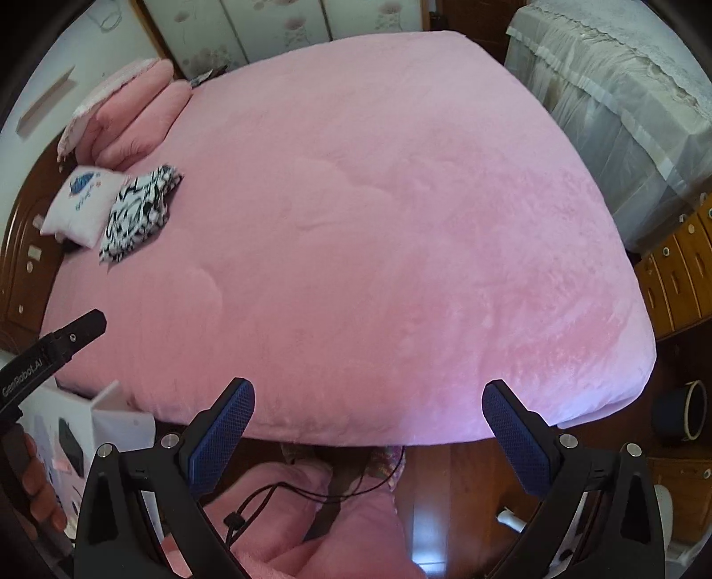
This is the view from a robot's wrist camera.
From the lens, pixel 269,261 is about 46 cm away.
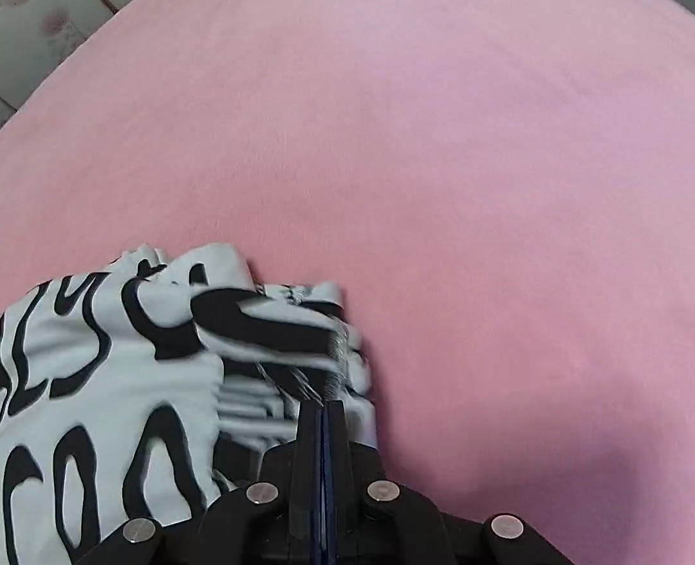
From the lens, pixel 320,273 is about 19 cm away.
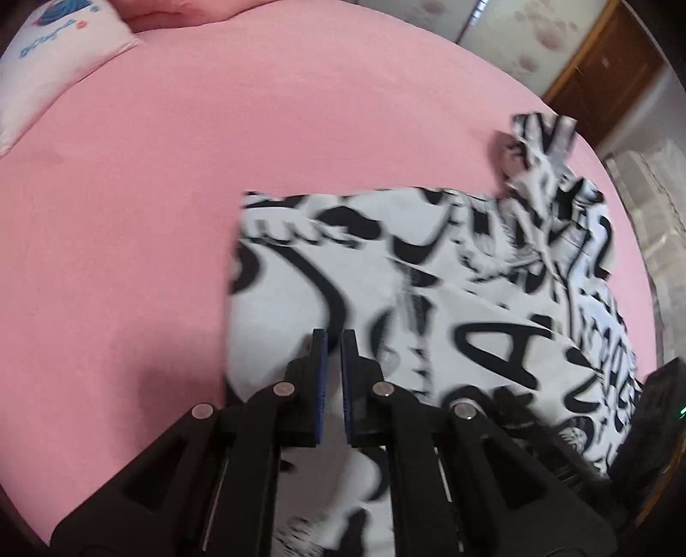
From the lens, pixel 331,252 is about 17 cm away.
